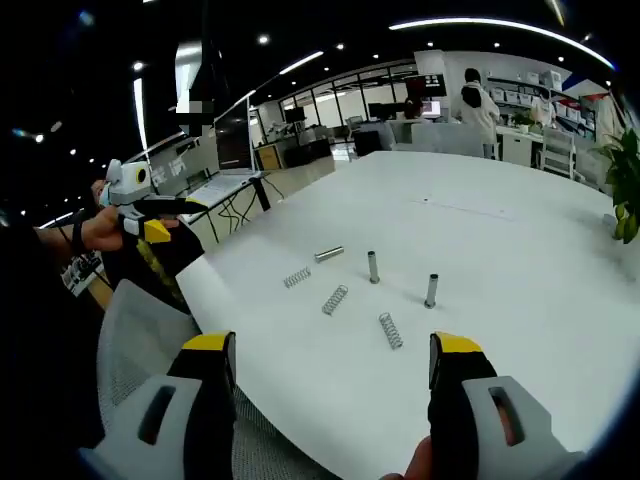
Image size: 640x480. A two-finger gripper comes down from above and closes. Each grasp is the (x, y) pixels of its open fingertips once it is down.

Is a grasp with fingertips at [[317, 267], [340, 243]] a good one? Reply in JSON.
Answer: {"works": false, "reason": "slips"}

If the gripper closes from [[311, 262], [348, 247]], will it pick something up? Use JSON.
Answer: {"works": true}

